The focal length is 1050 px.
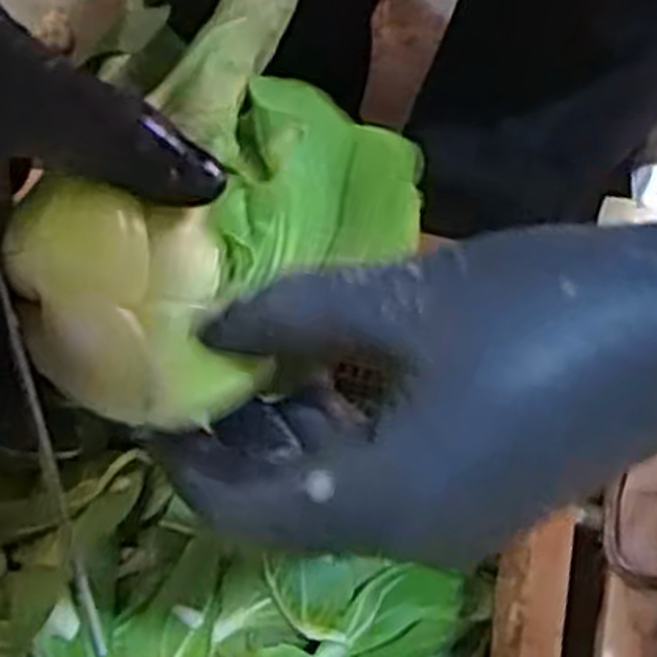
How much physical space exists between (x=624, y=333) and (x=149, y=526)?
615 mm

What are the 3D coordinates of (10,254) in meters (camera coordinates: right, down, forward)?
(-0.074, -0.017, 0.244)

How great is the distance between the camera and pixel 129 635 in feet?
2.378

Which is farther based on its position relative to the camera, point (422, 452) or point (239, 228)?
point (239, 228)

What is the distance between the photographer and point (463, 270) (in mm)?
213

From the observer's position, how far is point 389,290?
217mm

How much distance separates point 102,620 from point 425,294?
0.584m

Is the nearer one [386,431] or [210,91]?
[386,431]

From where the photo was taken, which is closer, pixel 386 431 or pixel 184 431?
pixel 386 431

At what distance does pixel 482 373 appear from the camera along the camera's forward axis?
20.9 centimetres

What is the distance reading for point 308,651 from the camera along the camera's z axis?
0.719 metres

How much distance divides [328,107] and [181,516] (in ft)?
1.742

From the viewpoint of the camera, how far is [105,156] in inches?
9.29

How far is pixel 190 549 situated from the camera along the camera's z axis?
75.6 cm

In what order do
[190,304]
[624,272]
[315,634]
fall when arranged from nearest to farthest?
[624,272], [190,304], [315,634]

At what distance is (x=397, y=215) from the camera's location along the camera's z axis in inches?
10.41

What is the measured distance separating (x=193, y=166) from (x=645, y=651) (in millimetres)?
486

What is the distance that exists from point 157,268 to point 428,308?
6.5 cm

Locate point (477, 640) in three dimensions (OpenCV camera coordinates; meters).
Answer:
(0.101, 0.212, 0.706)

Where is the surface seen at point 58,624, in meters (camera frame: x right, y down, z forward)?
(-0.186, 0.204, 0.721)

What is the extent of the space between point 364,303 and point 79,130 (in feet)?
0.248

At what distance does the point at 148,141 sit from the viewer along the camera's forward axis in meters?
0.238

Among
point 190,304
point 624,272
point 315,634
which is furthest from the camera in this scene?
point 315,634
